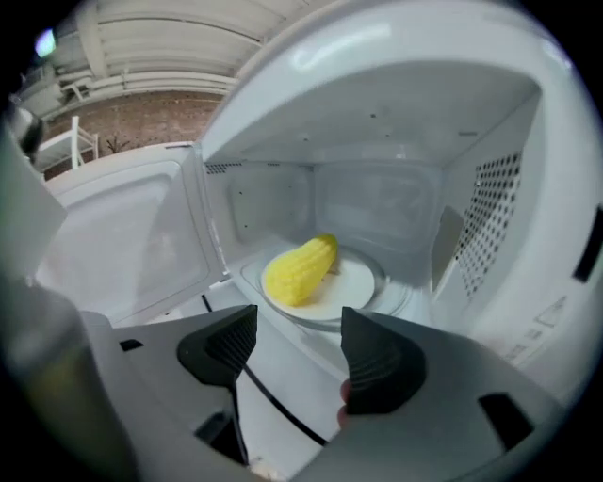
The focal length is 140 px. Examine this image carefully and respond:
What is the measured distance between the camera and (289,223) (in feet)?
1.18

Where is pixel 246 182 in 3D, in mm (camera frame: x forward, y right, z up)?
(237, -98, 100)

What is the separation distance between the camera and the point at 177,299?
0.622 ft

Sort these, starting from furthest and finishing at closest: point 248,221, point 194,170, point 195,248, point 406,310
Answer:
point 248,221
point 195,248
point 194,170
point 406,310

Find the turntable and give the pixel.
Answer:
(364, 282)

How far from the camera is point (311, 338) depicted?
13.8 cm

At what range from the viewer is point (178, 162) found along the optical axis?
0.14 meters

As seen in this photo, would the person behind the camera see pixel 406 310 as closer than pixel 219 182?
Yes

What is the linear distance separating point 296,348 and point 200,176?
0.27 m

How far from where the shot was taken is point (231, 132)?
0.11m

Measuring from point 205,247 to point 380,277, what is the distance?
296 millimetres

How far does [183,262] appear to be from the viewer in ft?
0.64

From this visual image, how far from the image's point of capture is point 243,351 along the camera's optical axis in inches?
2.66

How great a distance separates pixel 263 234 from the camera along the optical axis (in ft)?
0.99

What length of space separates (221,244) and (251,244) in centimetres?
6.2

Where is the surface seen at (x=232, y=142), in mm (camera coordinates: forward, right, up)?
(119, -69, 95)

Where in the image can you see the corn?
(302, 268)

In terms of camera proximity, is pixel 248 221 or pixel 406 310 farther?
pixel 248 221

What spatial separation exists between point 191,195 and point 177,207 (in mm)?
27
